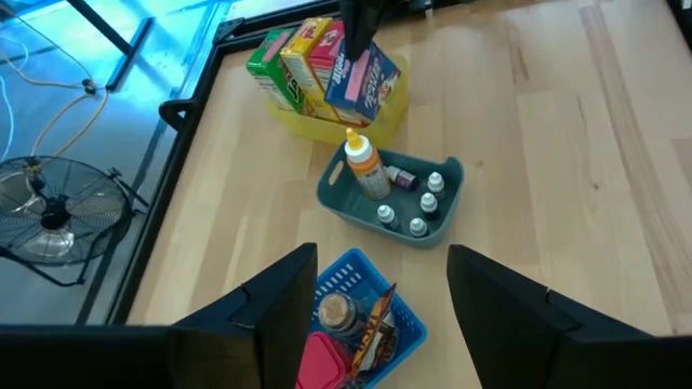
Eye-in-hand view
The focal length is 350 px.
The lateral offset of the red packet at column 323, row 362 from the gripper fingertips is 32 mm to the left.
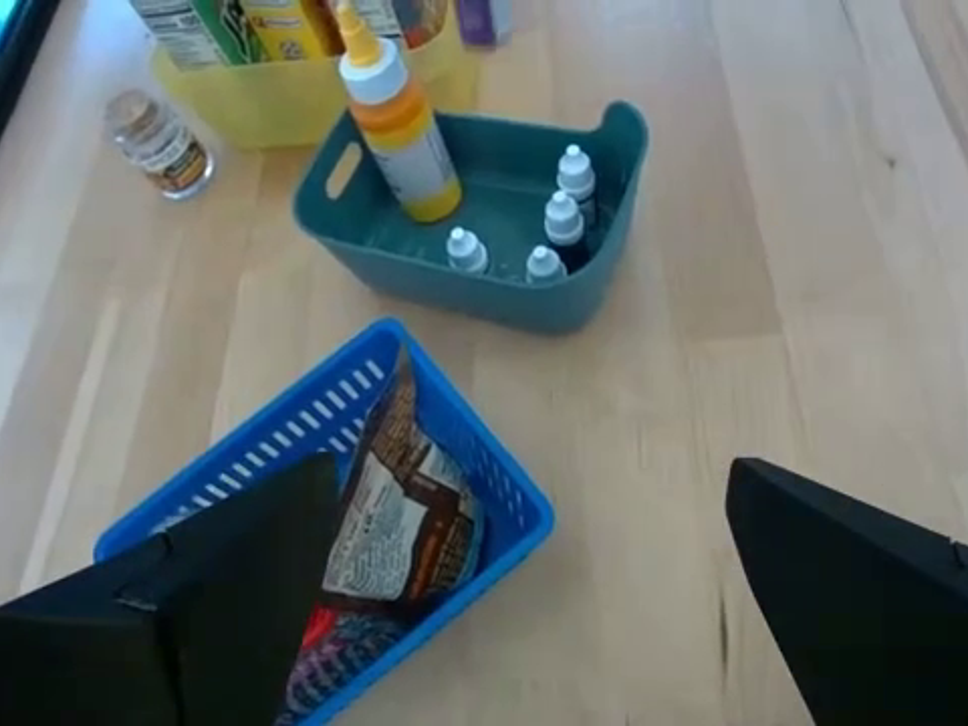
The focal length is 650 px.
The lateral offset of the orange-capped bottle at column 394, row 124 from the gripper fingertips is 46 mm to the left.
